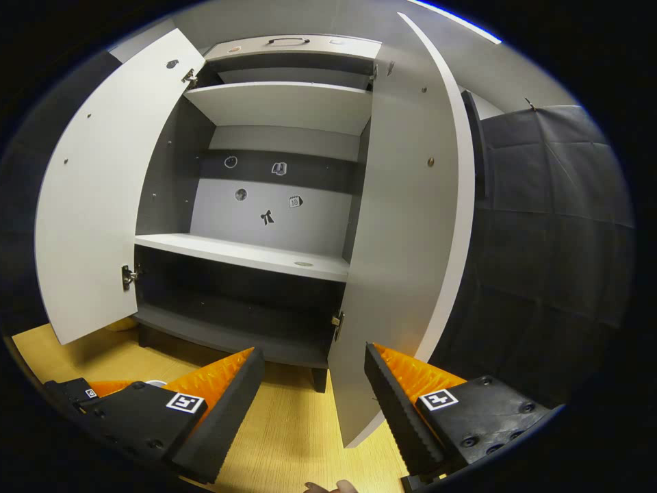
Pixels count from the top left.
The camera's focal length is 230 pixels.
Tell which is farther away: the spot at x=174, y=250 or the spot at x=415, y=224. Answer in JSON.

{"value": "spot at x=174, y=250"}

Depth estimate for the spot at x=404, y=319, please. Answer in m. Answer in JSON.

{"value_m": 0.155}

what depth is the spot at x=162, y=240 at
Answer in m. Answer in JSON.

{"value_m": 0.364}

Let me know the depth of the spot at x=245, y=274. Answer in m. Answer in JSON.

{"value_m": 0.631}

Can you tell if the spot at x=268, y=125 is more than 0.3 meters away from the camera? Answer in JSON.

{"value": true}

Estimate how far the spot at x=268, y=125 lies from the spot at x=317, y=245 in the physical scene. Answer in m. Answer in JSON.

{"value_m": 0.462}

